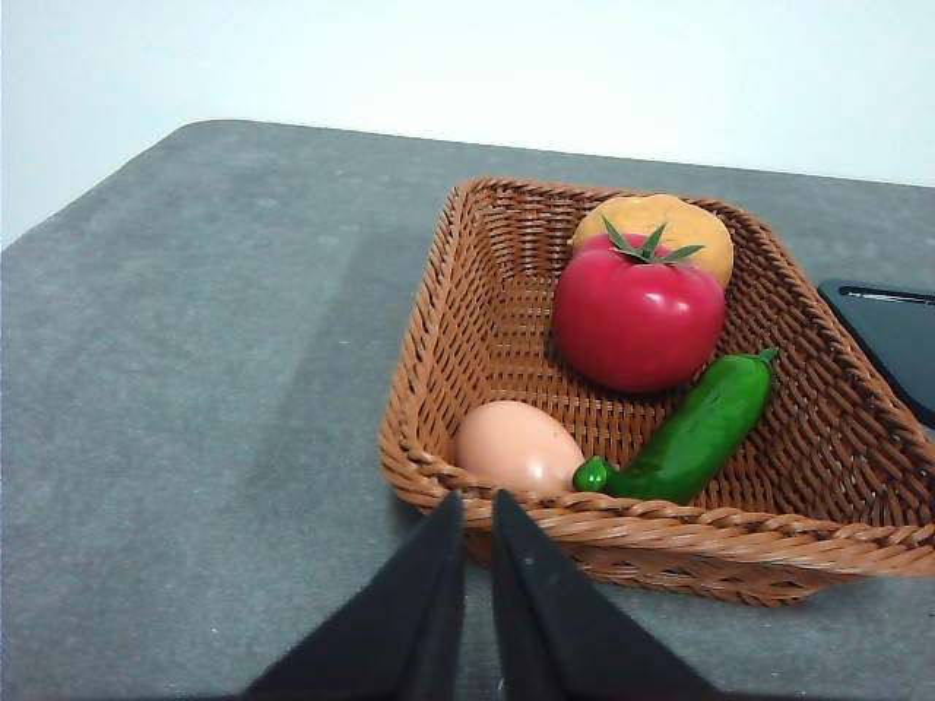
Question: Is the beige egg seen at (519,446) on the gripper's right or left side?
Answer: right

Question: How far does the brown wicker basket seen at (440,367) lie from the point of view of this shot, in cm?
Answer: approximately 27.1 cm

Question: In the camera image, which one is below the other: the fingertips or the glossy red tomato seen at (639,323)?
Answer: the fingertips

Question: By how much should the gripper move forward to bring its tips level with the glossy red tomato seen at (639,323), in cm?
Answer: approximately 18.0 cm

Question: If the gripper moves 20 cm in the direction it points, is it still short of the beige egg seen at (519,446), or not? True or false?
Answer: false

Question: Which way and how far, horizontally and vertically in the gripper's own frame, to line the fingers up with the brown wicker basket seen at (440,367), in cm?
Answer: 1.7 cm left / 3.0 cm down

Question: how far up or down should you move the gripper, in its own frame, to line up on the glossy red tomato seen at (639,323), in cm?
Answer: 2.2 cm down

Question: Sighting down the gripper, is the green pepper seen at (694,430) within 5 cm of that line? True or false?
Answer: false

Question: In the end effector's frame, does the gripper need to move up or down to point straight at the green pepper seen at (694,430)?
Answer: down

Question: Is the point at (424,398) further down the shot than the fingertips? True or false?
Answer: false

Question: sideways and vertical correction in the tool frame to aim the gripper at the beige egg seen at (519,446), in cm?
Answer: 1.4 cm right / 4.5 cm down

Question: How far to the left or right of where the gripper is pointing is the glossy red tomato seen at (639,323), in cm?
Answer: 7.1 cm right

